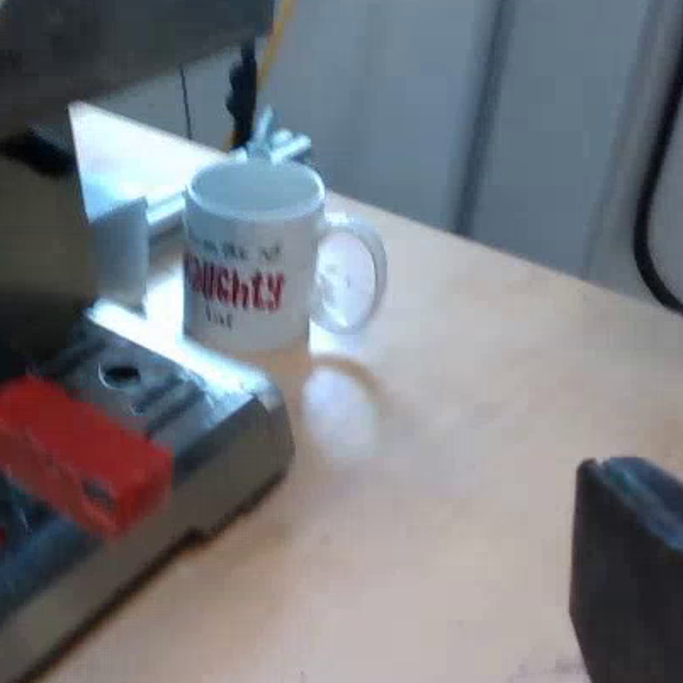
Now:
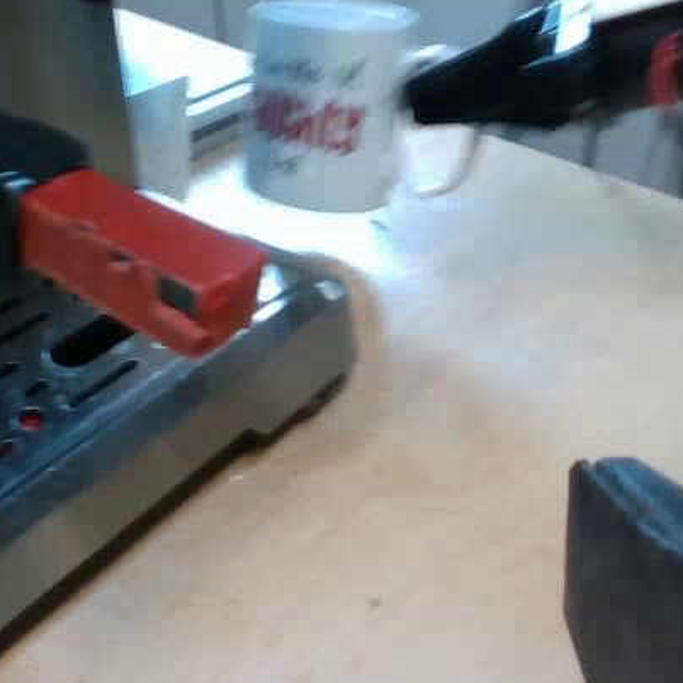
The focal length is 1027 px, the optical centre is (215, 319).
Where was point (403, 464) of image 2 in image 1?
[331, 554]
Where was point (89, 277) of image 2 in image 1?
[28, 472]
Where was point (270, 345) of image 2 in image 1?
[210, 454]
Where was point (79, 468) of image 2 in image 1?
[38, 576]
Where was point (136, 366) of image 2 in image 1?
hidden
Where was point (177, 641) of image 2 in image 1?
out of view
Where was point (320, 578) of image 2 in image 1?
[253, 664]
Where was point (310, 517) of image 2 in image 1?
[246, 607]
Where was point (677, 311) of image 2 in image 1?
[582, 400]
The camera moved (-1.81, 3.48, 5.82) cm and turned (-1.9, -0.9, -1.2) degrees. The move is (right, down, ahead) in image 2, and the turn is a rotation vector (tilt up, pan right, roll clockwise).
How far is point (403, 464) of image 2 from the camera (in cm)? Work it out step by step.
Match in image 1: (331, 554)
Lens distortion: small
With the camera's turn undone = (331, 554) rotated by (1.9, 0.9, 1.2) degrees = (342, 521)
Parallax in x = 342 - 403 = -61 px
Pixels from centre = 342 - 215 = 127 px
Depth = (focal length × move right - pixels from centre × move ahead) / parallax = (1027 × (-1.81) - 127 × 5.82) / (-61) = (-1858.87 - 739.14) / (-61) = -2598.01 / (-61) = 42.6 cm
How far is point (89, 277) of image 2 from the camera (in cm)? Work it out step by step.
Match in image 1: (28, 472)
Lens distortion: small
With the camera's turn undone = (28, 472) rotated by (1.9, 0.9, 1.2) degrees = (43, 433)
Parallax in y = 433 - 277 = 156 px
Pixels from centre = 433 - 319 = 114 px
Depth = (focal length × move down - pixels from centre × move ahead) / parallax = (1027 × 3.48 - 114 × 5.82) / 156 = (3573.96 - 663.48) / 156 = 2910.48 / 156 = 18.7 cm
